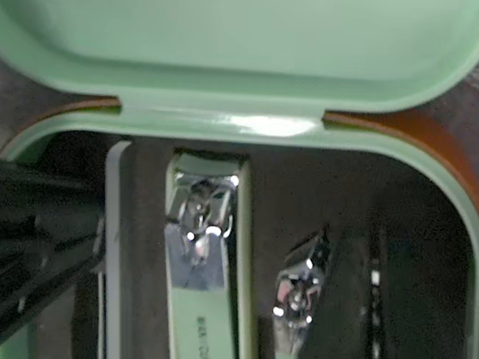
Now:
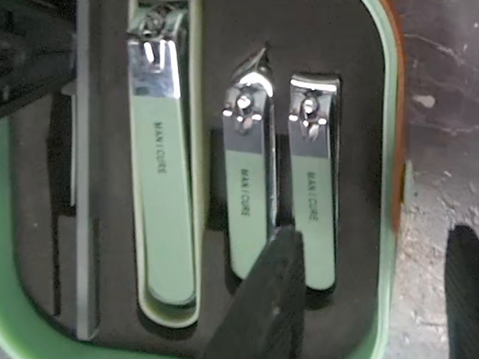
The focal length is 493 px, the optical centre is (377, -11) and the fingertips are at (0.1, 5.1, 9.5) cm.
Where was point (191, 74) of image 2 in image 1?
[238, 256]
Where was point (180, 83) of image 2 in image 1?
[226, 268]
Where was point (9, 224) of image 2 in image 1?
out of view
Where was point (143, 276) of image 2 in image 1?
out of view
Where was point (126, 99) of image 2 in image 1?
[163, 285]
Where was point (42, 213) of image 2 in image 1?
out of view
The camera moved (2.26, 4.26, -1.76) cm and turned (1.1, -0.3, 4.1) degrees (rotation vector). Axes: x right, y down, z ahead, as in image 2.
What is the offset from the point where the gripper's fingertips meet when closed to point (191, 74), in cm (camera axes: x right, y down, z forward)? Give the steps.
Match in image 1: (238, 256)
Lens distortion: small
With the camera's turn undone = (238, 256) rotated by (-1.1, 0.3, -4.1) degrees = (259, 277)
Parallax in y = 277 - 74 = 203 px
Pixels from centre = 277 - (-11) = 288 px
Depth = (focal length · move down - pixels from centre · move ahead) / parallax = (493 · 4.26 - 288 · (-1.76)) / 203 = (2100.18 - (-506.88)) / 203 = 2607.06 / 203 = 12.8 cm
Right of the camera = (x - centre x) · depth / focal length = (191 - 377) · 12.8 / 493 = -4.8 cm
Down from the camera = (y - centre y) · depth / focal length = (74 - (-11)) · 12.8 / 493 = 2.2 cm
Offset = (right, down, depth) - fingertips = (-4.8, 2.2, 12.8) - (0.1, 5.1, 9.5) = (-4.9, -2.9, 3.3) cm
Between the fingers? no
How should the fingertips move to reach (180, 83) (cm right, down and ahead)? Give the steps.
Match in image 1: (226, 268)
Lens distortion: small
With the camera's turn undone = (226, 268) rotated by (-1.1, 0.3, -4.1) degrees = (248, 290)
Parallax in y = 290 - 83 = 207 px
Pixels from centre = 290 - (-11) = 301 px
Depth = (focal length · move down - pixels from centre · move ahead) / parallax = (493 · 4.26 - 301 · (-1.76)) / 207 = (2100.18 - (-529.76)) / 207 = 2629.94 / 207 = 12.7 cm
Right of the camera = (x - centre x) · depth / focal length = (180 - 377) · 12.7 / 493 = -5.1 cm
Down from the camera = (y - centre y) · depth / focal length = (83 - (-11)) · 12.7 / 493 = 2.4 cm
Offset = (right, down, depth) - fingertips = (-5.1, 2.4, 12.7) - (0.1, 5.1, 9.5) = (-5.2, -2.7, 3.2) cm
Between the fingers? no
